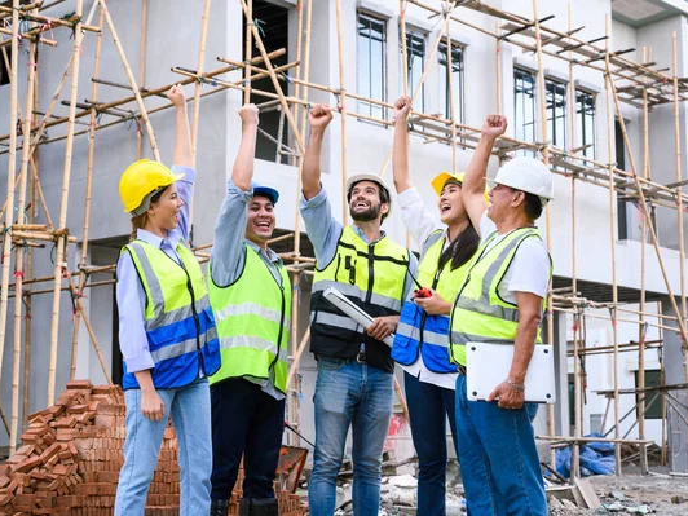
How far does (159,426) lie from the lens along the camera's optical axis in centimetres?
475

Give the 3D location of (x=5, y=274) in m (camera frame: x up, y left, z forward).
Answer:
(-0.16, 3.17, 10.15)

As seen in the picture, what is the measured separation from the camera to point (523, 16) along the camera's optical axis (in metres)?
17.6

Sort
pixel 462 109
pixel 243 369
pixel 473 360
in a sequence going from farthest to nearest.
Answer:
pixel 462 109 > pixel 243 369 > pixel 473 360

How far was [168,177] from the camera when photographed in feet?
16.4

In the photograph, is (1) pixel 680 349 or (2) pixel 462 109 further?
(1) pixel 680 349

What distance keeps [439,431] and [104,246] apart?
9.89 m

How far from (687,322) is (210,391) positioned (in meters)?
16.1

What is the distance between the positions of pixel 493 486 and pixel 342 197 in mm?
9592

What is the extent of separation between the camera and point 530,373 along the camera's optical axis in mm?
4592

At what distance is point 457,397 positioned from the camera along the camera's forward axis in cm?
486

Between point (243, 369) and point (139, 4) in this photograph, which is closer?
point (243, 369)

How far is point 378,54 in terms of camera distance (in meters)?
15.4

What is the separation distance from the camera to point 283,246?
14.6 meters

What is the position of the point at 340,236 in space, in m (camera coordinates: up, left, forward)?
(0.12, 0.02, 6.05)

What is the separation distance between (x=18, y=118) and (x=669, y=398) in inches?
468

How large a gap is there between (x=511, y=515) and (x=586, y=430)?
25122 mm

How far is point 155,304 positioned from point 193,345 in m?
0.25

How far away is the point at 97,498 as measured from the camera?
7.62 meters

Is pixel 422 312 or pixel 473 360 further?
pixel 422 312

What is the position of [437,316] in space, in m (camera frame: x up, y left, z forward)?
(-0.31, -0.49, 5.74)

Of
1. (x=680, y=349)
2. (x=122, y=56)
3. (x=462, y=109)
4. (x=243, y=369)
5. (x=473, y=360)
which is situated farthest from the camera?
(x=680, y=349)

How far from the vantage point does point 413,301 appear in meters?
5.77
